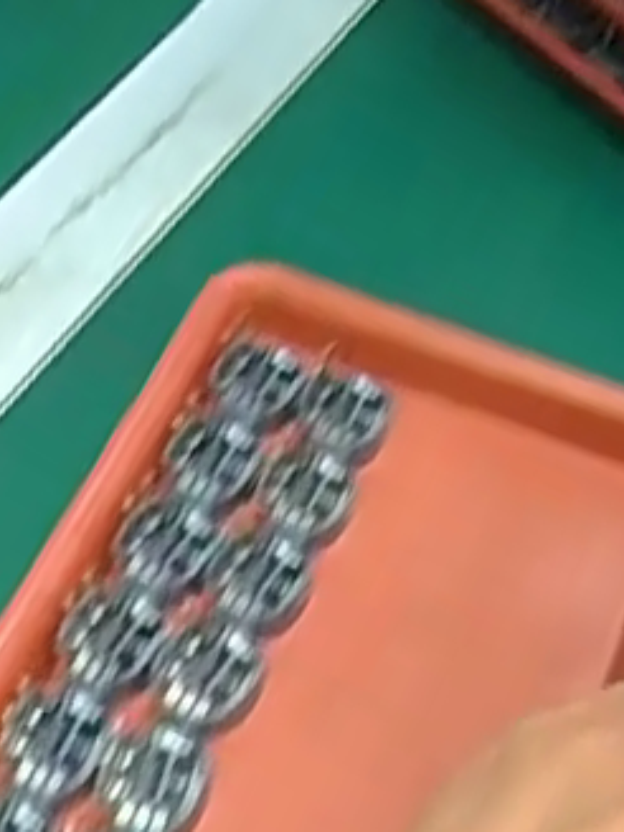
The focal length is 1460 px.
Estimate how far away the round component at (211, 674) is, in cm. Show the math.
Opposite edges: (216, 618), (216, 731)
Physical size: about 2.8 cm
Size in the image = 731 - 618 = 113 px
Depth = focal length * physical size / size in the image = 1460 * 2.8 / 113 = 36.2 cm
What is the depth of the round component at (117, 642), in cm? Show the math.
Opposite edges: (57, 638), (163, 637)
Physical size: about 2.7 cm
Size in the image = sqrt((163 - 57)^2 + (638 - 637)^2) = 106 px
Depth = focal length * physical size / size in the image = 1460 * 2.7 / 106 = 37.2 cm
